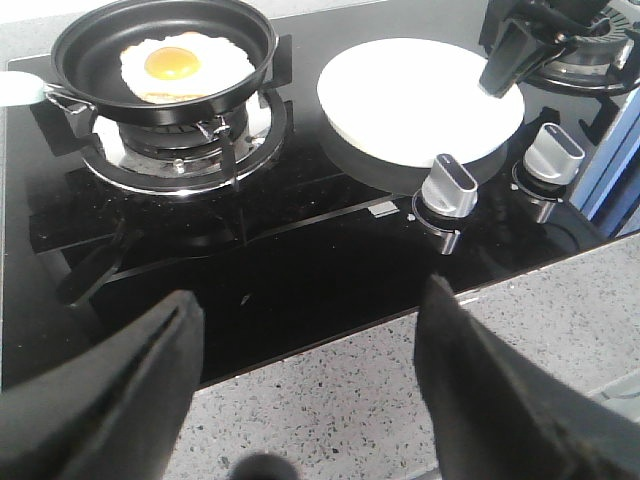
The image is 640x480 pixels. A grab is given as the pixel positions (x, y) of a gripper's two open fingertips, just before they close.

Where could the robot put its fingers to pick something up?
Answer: [[396, 191], [496, 206]]

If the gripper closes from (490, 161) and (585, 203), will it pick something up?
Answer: No

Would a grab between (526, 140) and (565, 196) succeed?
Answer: Yes

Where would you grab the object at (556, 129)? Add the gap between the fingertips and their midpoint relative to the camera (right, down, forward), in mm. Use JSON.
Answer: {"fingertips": [[507, 146], [593, 187]], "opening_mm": 72, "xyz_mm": [185, -42, 401]}

